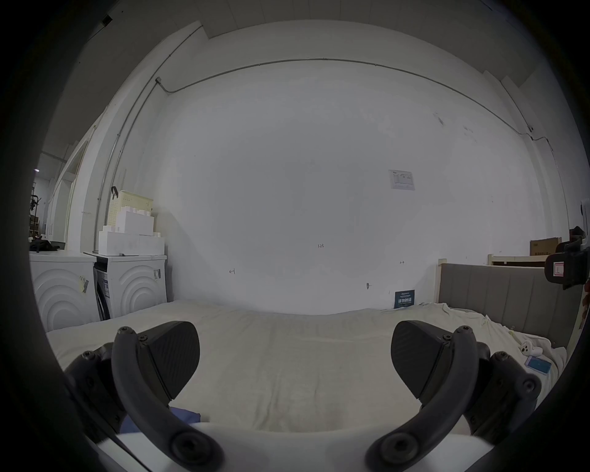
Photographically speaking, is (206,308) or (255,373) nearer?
(255,373)

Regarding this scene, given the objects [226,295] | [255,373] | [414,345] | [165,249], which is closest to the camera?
[414,345]

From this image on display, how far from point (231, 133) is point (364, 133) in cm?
116.0

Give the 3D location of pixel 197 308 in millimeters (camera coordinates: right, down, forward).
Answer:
(-667, 492, 998)

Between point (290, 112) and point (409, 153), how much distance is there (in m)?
1.093

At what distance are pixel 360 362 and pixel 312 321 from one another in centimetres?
47.9

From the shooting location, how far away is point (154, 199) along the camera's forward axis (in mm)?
1373

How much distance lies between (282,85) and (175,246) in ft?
6.201

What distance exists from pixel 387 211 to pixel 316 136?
0.812 m

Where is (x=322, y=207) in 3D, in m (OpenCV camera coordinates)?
(0.191, -0.202, 1.203)

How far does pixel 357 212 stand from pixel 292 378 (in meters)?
1.071

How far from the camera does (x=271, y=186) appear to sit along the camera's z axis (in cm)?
124.9

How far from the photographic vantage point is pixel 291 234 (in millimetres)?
1208

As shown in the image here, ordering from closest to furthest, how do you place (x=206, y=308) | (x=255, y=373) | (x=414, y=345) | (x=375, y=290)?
(x=414, y=345)
(x=255, y=373)
(x=206, y=308)
(x=375, y=290)

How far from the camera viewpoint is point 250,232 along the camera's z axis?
4.058 feet

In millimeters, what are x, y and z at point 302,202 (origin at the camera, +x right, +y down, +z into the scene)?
(51, -241, 1219)

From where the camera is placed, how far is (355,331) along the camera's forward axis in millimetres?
770

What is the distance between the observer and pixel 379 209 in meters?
1.167

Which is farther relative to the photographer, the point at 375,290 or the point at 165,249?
the point at 165,249

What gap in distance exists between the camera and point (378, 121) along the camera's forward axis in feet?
3.994

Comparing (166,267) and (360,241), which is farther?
(166,267)

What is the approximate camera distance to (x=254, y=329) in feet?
2.624

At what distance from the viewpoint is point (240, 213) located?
1.256m
